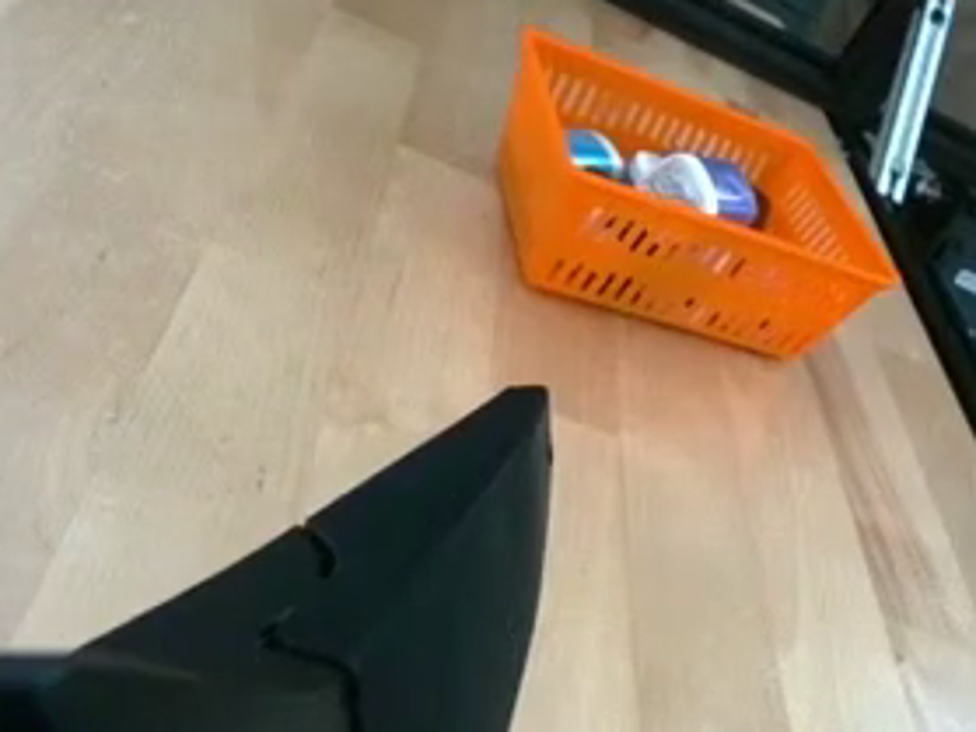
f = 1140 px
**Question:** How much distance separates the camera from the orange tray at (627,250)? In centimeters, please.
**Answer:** Approx. 41.5 centimeters

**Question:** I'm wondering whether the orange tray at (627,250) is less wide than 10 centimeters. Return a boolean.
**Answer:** False

